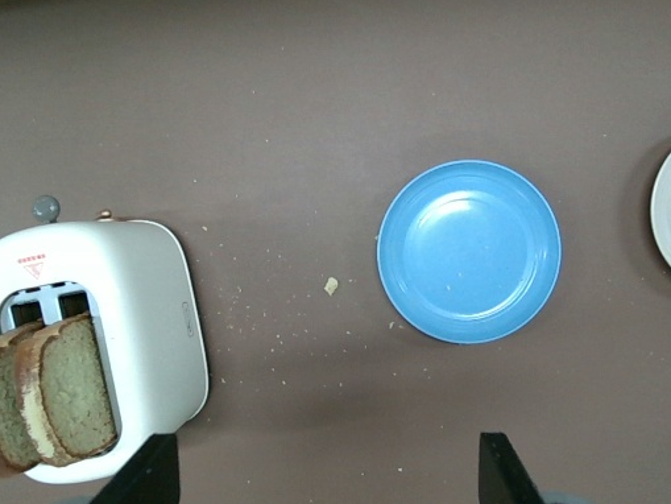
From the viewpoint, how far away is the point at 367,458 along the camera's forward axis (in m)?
0.586

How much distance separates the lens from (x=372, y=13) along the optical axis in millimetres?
569

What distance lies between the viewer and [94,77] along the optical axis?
1.950ft

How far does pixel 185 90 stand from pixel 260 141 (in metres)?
0.104

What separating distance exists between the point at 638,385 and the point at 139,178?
0.617 m

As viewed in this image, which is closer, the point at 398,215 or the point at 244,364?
the point at 398,215

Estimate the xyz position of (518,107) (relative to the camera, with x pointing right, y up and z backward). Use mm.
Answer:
(206, 162, -561)

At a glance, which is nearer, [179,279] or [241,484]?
[179,279]

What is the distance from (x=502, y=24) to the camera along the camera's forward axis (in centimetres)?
55.9

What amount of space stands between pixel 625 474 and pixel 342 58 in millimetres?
573

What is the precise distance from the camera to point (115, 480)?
0.124m

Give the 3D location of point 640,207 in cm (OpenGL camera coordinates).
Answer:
(34.3, 5.0, -55.4)

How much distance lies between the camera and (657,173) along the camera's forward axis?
552mm

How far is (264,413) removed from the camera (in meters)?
0.593

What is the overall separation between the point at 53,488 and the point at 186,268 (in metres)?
0.313

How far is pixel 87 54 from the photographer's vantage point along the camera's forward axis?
0.594 metres

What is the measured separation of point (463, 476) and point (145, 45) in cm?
61.2

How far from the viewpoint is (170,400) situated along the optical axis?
0.487m

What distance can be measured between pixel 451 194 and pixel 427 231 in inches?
1.90

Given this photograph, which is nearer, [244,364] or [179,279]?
[179,279]

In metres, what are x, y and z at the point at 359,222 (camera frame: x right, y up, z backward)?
(0.027, 0.033, -0.578)
